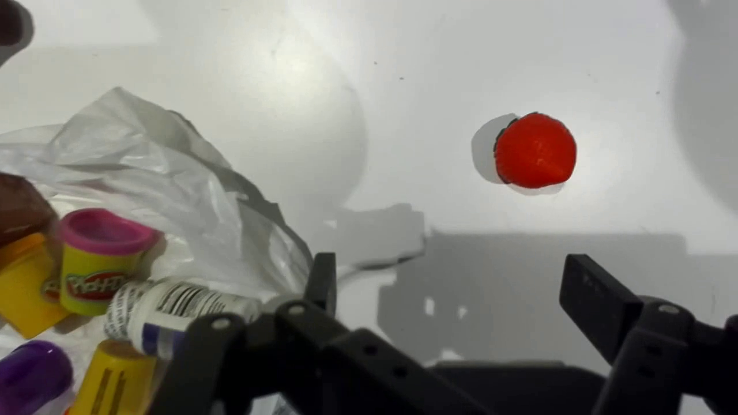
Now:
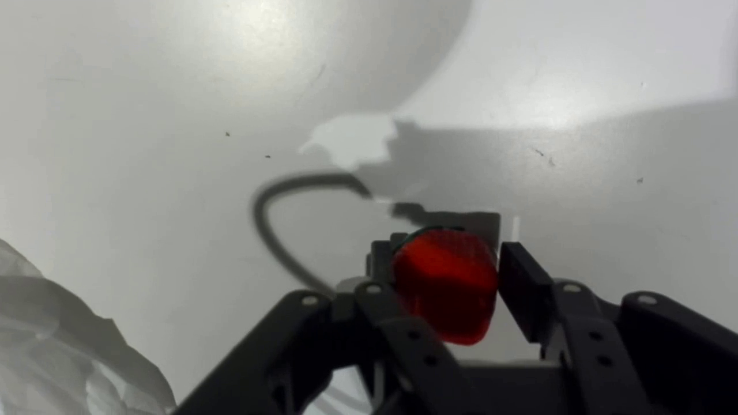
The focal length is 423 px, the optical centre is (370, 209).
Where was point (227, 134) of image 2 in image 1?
[375, 62]
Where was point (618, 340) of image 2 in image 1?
on the gripper
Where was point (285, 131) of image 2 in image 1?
[414, 60]
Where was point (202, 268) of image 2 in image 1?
[347, 162]
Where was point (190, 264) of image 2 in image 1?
[339, 159]
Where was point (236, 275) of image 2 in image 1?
[372, 167]
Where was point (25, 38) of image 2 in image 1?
out of view
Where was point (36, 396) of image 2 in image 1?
[244, 233]
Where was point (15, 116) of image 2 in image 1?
[232, 51]
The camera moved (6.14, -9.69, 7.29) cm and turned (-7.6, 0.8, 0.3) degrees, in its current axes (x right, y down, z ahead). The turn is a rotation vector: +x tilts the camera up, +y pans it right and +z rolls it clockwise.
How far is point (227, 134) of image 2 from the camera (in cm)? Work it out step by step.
In image 1: (375, 62)
Lens distortion: small
With the camera's turn undone = (375, 62) rotated by (7.6, -0.8, -0.3) degrees = (368, -4)
Disparity in x = 368 - 227 = 141 px
Pixels from centre = 368 - 370 = -2 px
Depth = (focal length × move right - pixels from centre × move ahead) / disparity = (423 × 6.14 - (-2) × 7.29) / 141 = (2597.22 - (-14.58)) / 141 = 2611.8 / 141 = 18.5 cm
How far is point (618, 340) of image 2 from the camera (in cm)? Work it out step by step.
In image 1: it moves with the camera, so can't triangulate
Depth ≈ 9.5 cm
